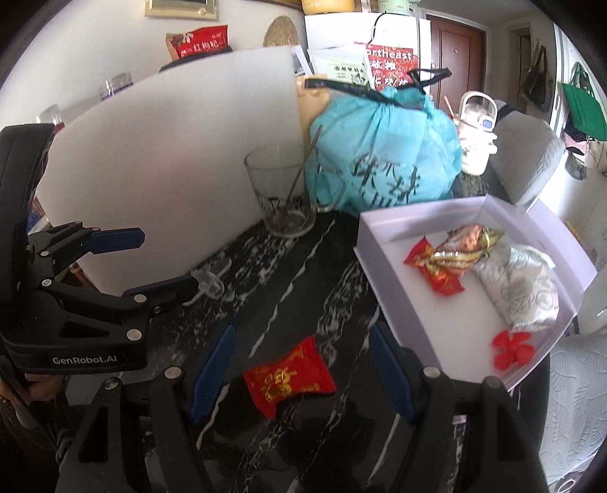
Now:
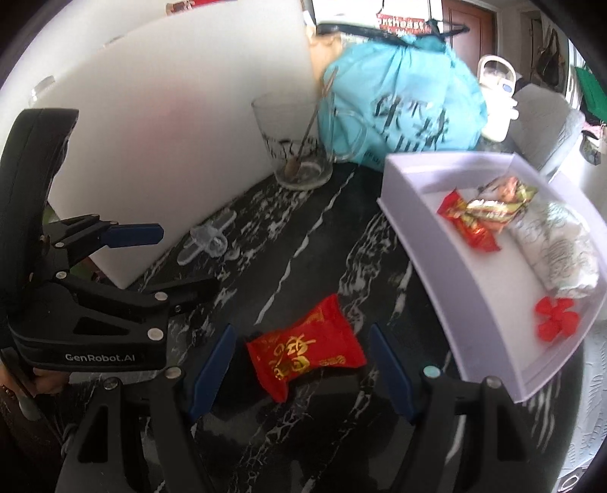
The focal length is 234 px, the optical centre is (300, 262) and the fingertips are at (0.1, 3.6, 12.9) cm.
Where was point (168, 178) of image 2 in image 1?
[170, 226]
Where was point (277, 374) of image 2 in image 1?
[267, 397]
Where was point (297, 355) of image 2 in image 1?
[283, 383]
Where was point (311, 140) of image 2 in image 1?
[296, 198]
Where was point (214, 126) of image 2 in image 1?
[211, 178]
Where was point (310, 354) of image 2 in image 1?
[293, 382]
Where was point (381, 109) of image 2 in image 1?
[359, 169]
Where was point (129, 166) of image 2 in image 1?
[134, 213]
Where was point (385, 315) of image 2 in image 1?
[355, 351]
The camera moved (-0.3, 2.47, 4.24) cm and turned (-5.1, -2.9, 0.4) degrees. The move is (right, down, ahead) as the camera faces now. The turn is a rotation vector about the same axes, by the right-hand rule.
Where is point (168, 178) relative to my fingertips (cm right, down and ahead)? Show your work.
Same point in image 1: (170, 226)
Lens distortion: too large to triangulate
Depth by eye ≈ 20.7 cm
Right of the camera ≈ -14.0 cm
Down from the camera ≈ -8.9 cm
From the fingertips = (right, down, depth) - fingertips = (-14.0, -8.9, 20.7) - (0.1, 3.6, 12.9) = (-14.1, -12.5, 7.8) cm
Between the fingers? no
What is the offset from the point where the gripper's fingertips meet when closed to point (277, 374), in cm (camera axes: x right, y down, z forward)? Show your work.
Same point in image 1: (267, 397)
Lens distortion: too large to triangulate
Depth by eye ≈ 13.3 cm
Right of the camera ≈ -1.5 cm
Down from the camera ≈ 7.0 cm
From the fingertips = (right, down, depth) - fingertips = (-1.5, 7.0, 13.3) - (0.1, 3.6, 12.9) = (-1.6, 3.4, 0.4) cm
Between the fingers? no
